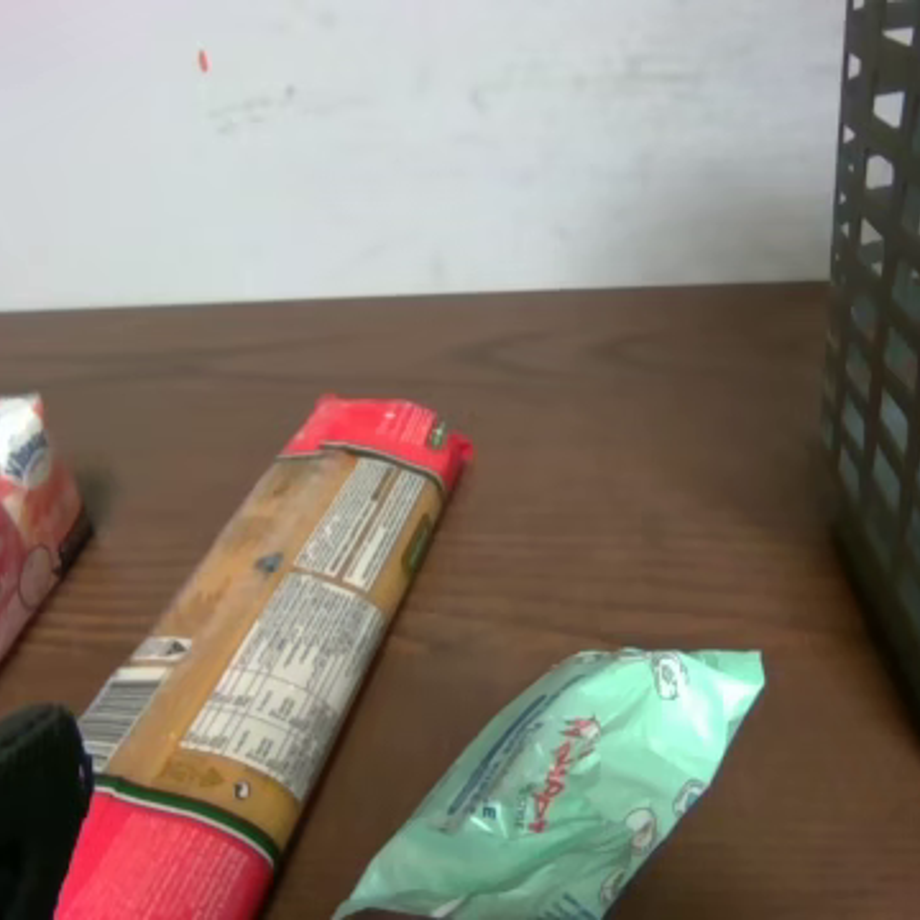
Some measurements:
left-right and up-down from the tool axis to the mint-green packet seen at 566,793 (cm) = right: 2.3 / down: 10.5
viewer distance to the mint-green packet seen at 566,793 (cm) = 22.1
